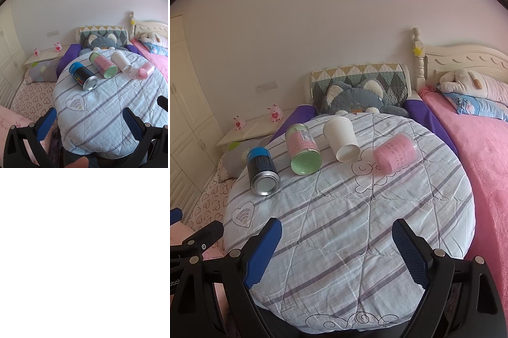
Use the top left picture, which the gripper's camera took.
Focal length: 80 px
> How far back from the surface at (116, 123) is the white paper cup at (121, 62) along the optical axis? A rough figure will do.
roughly 5 inches
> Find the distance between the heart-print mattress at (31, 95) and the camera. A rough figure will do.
roughly 36 inches
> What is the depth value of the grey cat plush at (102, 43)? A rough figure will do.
roughly 34 inches
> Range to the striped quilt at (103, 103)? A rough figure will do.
roughly 10 inches
